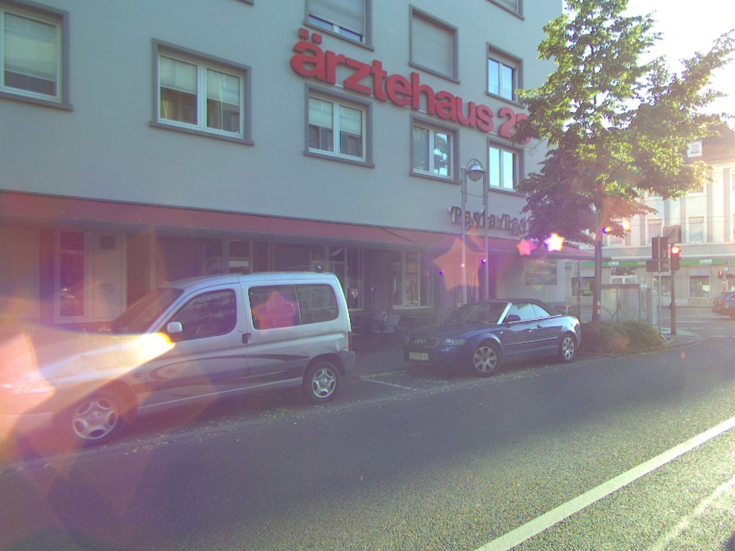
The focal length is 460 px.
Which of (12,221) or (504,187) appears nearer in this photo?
(12,221)

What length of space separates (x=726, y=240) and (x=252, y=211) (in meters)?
39.5

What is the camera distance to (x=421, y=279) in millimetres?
14427

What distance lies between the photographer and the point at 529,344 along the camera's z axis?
8.83m

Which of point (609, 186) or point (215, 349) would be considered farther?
point (609, 186)

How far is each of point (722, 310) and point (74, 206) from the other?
2601 centimetres

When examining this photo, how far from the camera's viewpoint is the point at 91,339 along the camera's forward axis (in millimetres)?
5176

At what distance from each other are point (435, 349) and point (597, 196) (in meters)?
7.84

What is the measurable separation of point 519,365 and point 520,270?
314 inches

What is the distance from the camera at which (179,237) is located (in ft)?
31.5

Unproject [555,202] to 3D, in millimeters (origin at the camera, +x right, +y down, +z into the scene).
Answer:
(5454, -2043, 13172)

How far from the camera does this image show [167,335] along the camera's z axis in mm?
5215

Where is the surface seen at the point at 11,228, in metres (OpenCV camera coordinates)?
(-6.00, -0.76, 8.21)

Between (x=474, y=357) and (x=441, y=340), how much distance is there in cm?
71

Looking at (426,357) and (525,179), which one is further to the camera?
(525,179)

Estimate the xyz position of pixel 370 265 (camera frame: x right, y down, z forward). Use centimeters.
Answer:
(9, -25, 1250)

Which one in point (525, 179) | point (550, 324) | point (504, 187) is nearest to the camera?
point (550, 324)

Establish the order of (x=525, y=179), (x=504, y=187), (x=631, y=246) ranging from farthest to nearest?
(x=631, y=246) → (x=504, y=187) → (x=525, y=179)

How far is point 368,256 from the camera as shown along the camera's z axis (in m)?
12.4

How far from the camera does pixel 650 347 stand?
11.4m

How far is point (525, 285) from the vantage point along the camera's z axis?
1653 centimetres

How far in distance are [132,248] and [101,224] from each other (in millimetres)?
7176

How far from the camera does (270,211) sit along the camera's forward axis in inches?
429
